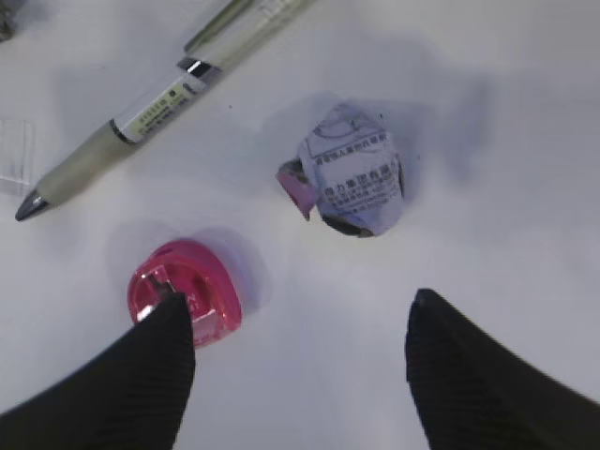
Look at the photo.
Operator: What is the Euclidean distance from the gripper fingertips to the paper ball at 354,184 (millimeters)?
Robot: 49 mm.
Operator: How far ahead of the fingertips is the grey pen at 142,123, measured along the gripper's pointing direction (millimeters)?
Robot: 61 mm from the fingertips.
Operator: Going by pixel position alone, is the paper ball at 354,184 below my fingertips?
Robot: No.
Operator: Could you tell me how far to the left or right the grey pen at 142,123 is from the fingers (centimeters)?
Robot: From here, 5.3 cm left.
